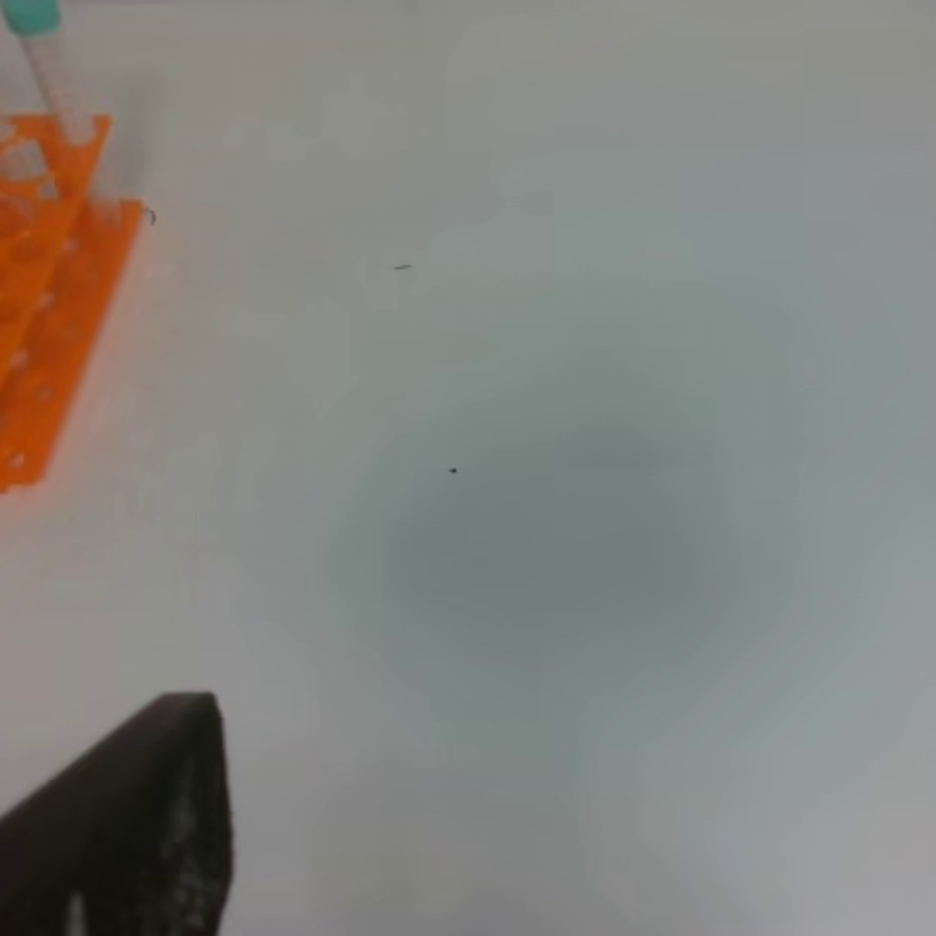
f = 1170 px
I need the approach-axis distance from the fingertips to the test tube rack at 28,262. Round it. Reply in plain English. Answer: The gripper's remaining advance to be level with the test tube rack at 28,262 is 37 centimeters.
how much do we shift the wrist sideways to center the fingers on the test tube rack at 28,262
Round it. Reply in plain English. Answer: Laterally, the test tube rack at 28,262 lies away from the gripper tips by 21 centimeters to the left.
